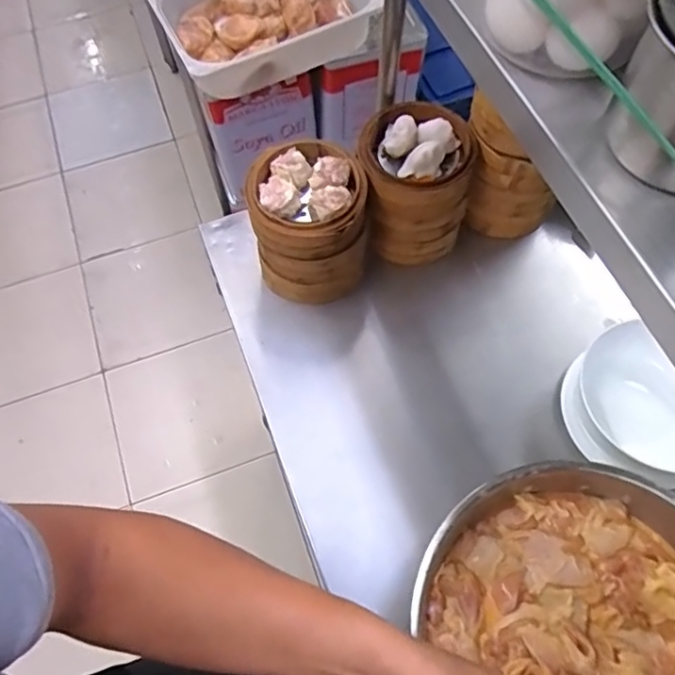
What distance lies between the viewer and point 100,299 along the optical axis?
1868 mm

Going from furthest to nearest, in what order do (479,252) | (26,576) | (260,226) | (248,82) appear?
(248,82), (479,252), (260,226), (26,576)

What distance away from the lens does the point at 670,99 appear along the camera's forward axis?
0.355 meters

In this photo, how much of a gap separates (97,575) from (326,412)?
391 mm

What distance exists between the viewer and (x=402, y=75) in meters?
1.346

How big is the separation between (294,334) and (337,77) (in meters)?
0.756

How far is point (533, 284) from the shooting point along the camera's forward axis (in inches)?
32.97

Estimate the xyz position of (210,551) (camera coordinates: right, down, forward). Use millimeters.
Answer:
(-97, 164, 446)

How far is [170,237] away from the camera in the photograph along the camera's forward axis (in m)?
1.983

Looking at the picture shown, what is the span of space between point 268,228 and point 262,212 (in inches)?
0.77

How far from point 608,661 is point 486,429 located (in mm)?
288

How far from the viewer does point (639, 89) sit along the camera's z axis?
1.201 ft

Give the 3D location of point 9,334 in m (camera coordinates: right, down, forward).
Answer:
(-1.028, -0.010, 1.834)

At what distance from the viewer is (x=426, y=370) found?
31.13 inches

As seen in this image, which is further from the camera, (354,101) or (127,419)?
(127,419)

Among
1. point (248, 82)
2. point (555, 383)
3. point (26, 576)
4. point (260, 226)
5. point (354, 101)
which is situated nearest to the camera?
point (26, 576)

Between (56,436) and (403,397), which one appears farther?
(56,436)

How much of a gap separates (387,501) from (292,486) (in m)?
0.120

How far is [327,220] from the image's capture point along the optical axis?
0.691 meters

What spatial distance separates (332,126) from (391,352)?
828 mm

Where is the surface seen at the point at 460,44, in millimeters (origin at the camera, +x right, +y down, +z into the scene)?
(144, -343, 684)

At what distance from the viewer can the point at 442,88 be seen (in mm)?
1427

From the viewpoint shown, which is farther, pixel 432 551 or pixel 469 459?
pixel 469 459
